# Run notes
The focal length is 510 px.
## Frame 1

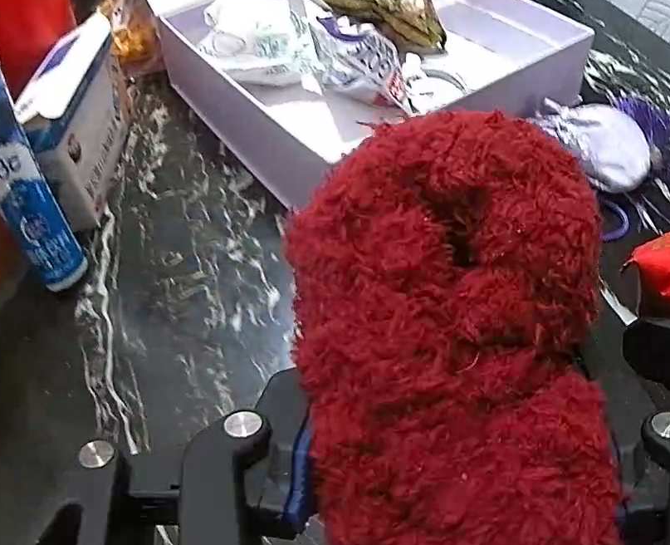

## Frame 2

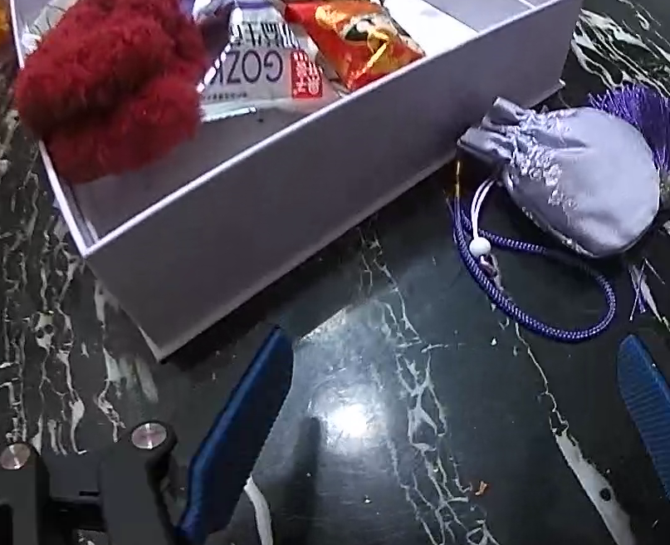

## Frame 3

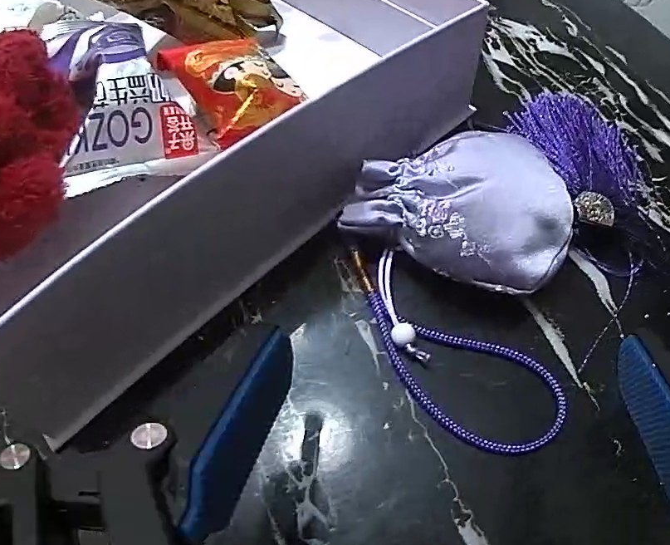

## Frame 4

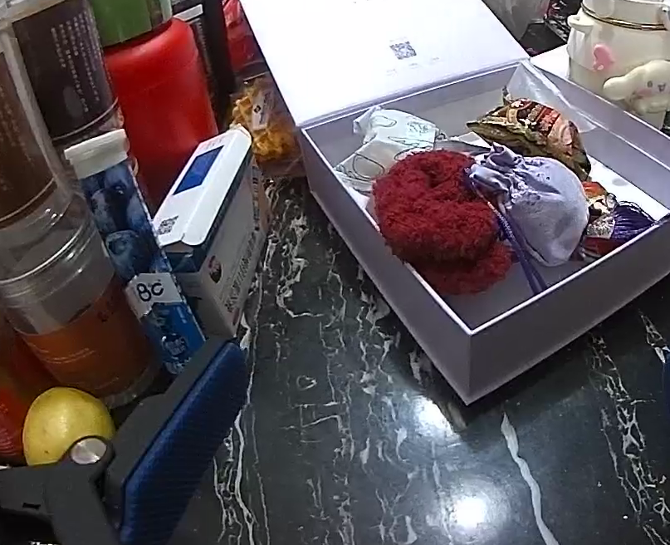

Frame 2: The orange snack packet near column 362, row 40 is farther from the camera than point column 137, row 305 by 0.038 m.
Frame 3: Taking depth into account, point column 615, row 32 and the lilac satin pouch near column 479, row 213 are 0.216 m apart.
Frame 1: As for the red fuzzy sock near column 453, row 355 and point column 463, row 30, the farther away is point column 463, row 30.
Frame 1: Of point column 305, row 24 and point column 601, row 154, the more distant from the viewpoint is point column 305, row 24.
